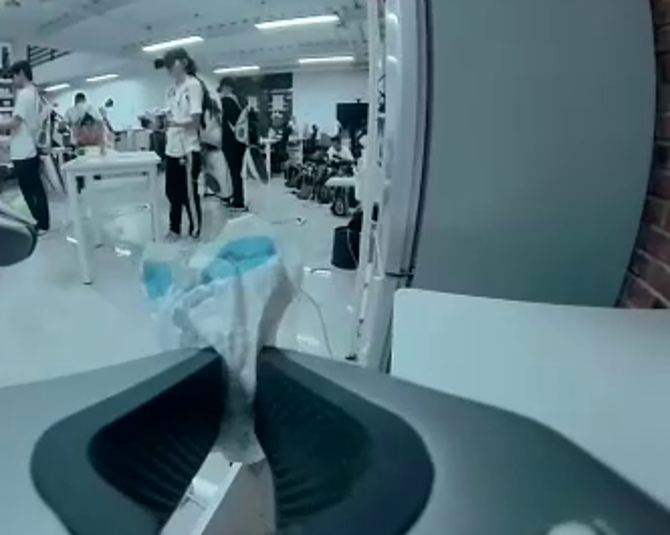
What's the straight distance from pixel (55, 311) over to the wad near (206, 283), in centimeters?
Around 183.0 cm.
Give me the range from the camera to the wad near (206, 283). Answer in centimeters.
10.6 cm or so.
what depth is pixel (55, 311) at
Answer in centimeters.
It's about 122.4 cm away.
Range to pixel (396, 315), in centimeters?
Roughly 40.7 cm.
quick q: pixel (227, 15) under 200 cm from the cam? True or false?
False
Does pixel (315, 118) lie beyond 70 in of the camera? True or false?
True
